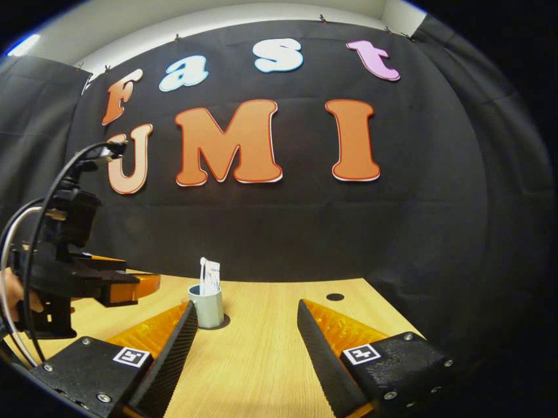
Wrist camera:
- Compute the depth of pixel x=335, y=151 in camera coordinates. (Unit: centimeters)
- Roughly 59.4 centimeters.
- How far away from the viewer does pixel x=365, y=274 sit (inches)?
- Roughly 25.6 inches.
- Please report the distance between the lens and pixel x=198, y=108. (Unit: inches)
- Roughly 24.4 inches.
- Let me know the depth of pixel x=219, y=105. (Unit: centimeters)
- Roughly 61.6 centimeters.
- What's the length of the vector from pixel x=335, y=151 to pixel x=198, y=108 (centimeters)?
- Roughly 49.5 centimeters.
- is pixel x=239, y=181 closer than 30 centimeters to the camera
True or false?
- False.
